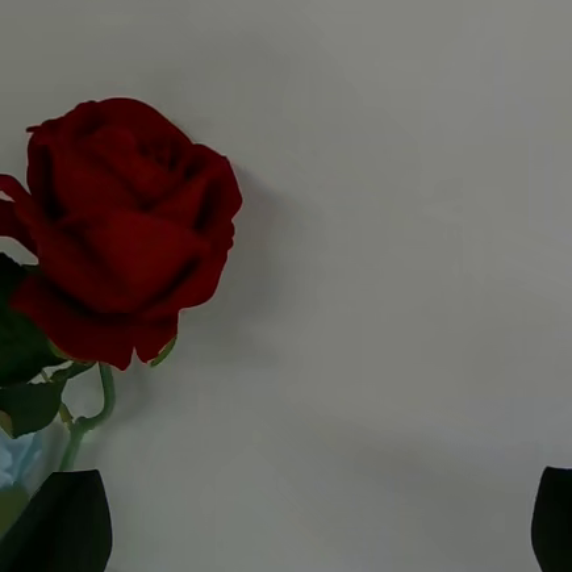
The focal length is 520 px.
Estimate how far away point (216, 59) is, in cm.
19.7
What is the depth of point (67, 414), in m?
0.245
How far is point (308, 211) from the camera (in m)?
0.210
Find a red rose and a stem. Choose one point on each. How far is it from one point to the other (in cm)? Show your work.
Red rose: at (119, 221), depth ≈ 14.7 cm
Stem: at (82, 426), depth ≈ 24.5 cm
Difference in the image plane ≈ 11.0 cm
Depth difference = 24.5 - 14.7 = 9.8 cm
Straight-line distance = √(difference in the image plane² + depth difference²) = √(11.0² + 9.8²) = 14.7 cm
